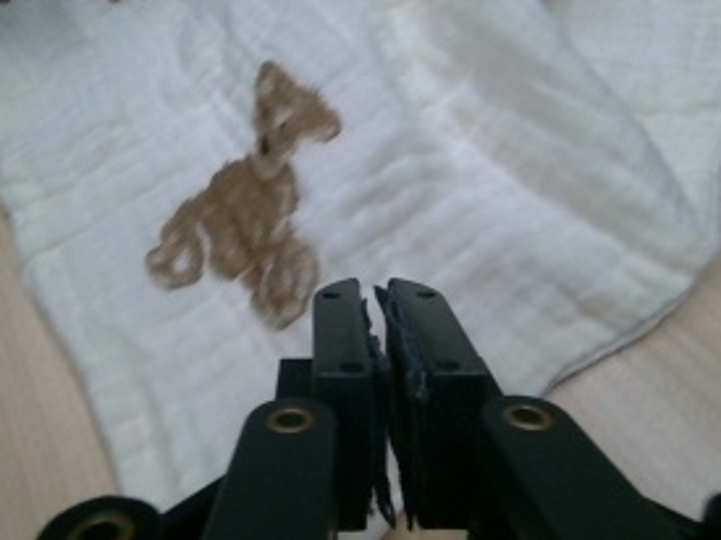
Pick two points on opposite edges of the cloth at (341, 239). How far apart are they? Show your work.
Actual span ≈ 20.3 cm
Edges: (17, 239), (719, 239)
Span in the image = 719 - 17 = 702 px
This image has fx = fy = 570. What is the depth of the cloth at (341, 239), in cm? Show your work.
Depth = focal length × actual span / span in the image = 570 × 20.3 / 702 = 16.5 cm
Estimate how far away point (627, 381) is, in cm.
13.5
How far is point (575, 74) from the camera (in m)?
0.174
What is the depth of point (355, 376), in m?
0.074
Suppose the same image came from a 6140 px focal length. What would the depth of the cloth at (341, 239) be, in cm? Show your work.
Depth = focal length × actual span / span in the image = 6140 × 20.3 / 702 = 177.6 cm
